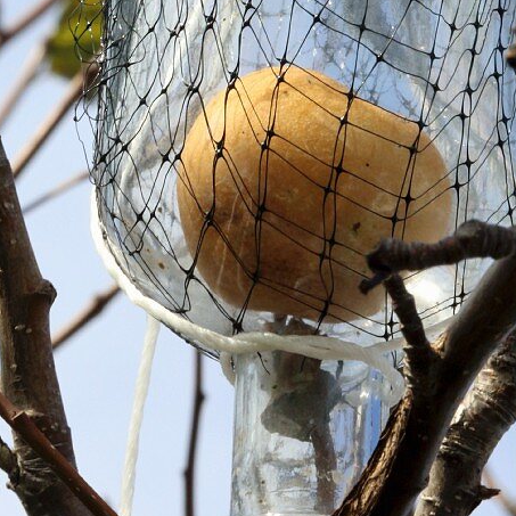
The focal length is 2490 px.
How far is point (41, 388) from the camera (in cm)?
51.6
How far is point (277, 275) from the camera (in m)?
0.52
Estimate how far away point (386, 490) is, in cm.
45.8
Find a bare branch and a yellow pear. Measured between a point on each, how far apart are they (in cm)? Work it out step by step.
Bare branch: at (459, 483), depth ≈ 53.1 cm
Yellow pear: at (303, 194), depth ≈ 51.4 cm
Gap across the image ≈ 7.1 cm
Depth gap = 53.1 − 51.4 = 1.7 cm
Straight-line distance = √(gap across the image² + depth gap²) = √(7.1² + 1.7²) = 7.3 cm
